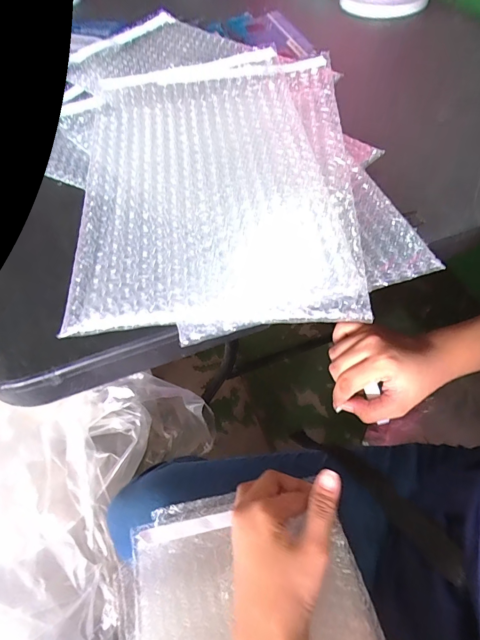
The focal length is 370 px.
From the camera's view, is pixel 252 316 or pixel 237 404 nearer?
pixel 252 316

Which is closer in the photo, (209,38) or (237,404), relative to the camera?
(209,38)

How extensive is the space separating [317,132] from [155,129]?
14.5 cm

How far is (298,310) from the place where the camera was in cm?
22.8

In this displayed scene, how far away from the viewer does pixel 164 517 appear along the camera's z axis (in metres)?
0.382

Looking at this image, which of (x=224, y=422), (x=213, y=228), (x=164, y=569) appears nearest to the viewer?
(x=213, y=228)

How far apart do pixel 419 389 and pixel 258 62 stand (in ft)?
1.165

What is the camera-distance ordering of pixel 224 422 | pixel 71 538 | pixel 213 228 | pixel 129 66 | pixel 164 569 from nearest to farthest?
pixel 213 228 → pixel 164 569 → pixel 129 66 → pixel 71 538 → pixel 224 422

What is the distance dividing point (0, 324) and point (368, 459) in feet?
1.261

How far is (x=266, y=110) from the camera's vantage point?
0.325m

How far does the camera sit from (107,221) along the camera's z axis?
27.5 centimetres

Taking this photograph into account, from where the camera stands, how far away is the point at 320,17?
62.3 cm

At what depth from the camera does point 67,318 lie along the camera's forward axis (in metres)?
0.226

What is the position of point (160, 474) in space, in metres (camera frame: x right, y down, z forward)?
(-0.097, 0.189, 0.446)

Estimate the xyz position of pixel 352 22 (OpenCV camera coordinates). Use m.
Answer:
(0.178, -0.472, 0.581)

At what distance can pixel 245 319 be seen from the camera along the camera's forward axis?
0.230 metres

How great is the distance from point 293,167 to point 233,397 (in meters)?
0.782

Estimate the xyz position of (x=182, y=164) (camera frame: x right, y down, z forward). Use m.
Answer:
(-0.047, -0.128, 0.302)

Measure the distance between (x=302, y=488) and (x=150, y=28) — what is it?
0.583 metres

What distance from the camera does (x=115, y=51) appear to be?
460mm

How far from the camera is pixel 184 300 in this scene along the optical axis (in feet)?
0.751

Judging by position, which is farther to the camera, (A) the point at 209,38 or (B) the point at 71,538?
(B) the point at 71,538

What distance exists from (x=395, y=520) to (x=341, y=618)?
90 mm
